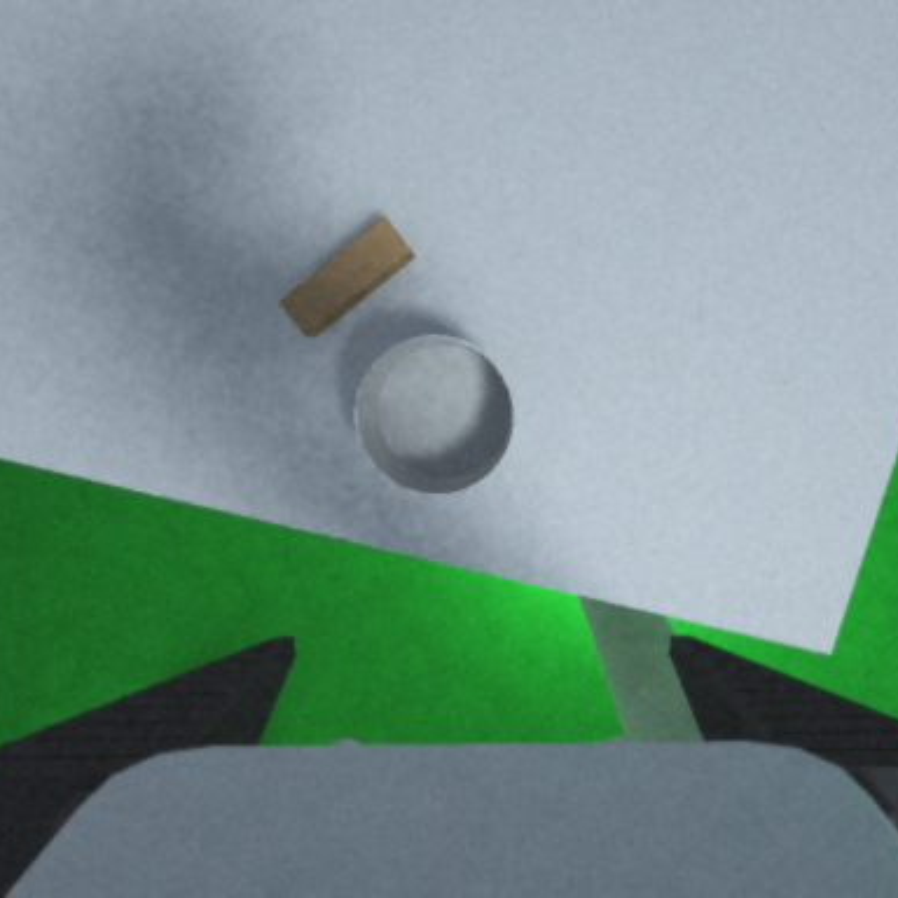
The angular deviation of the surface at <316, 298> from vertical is 90 degrees.
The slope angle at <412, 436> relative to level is 0 degrees.
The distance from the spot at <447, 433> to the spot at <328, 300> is 103 mm.
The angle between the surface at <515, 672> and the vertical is 90 degrees.
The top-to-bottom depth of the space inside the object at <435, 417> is 46 mm.
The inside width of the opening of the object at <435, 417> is 83 mm.
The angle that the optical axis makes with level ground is 81 degrees.
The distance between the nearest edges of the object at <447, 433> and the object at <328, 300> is 40 mm.
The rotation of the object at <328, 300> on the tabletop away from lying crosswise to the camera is 38 degrees.
